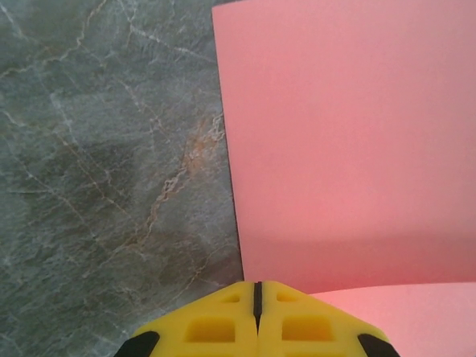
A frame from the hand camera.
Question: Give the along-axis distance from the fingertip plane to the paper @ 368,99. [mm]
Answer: Roughly 64 mm ahead of the tips.

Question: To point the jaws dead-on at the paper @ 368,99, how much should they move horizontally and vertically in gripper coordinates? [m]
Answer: The gripper should go 0.046 m right and 0.045 m up.

